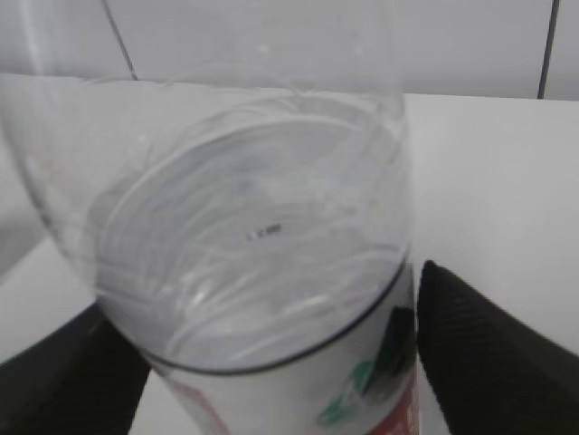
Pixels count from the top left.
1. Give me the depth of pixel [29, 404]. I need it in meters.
Estimated at 0.064m.
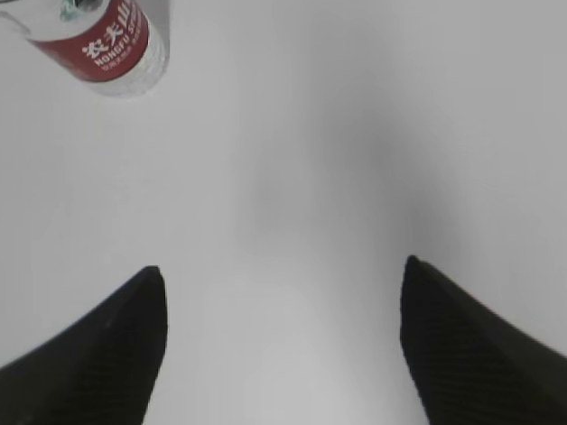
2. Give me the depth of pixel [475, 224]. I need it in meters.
Estimated at 0.284m.
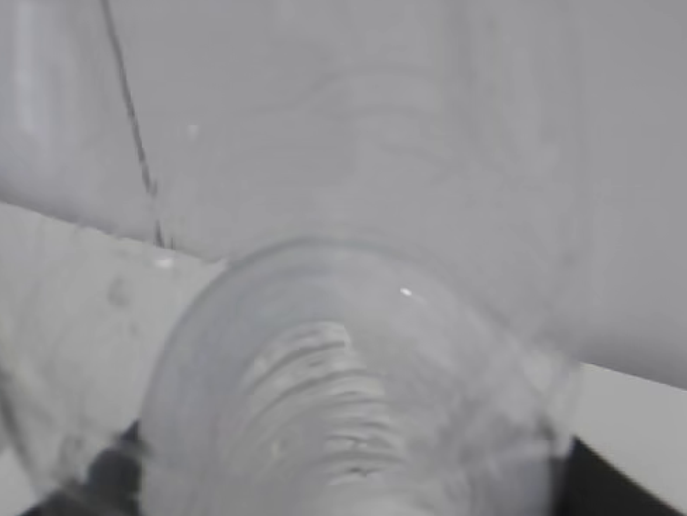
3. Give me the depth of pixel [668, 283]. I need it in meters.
Estimated at 0.356m.
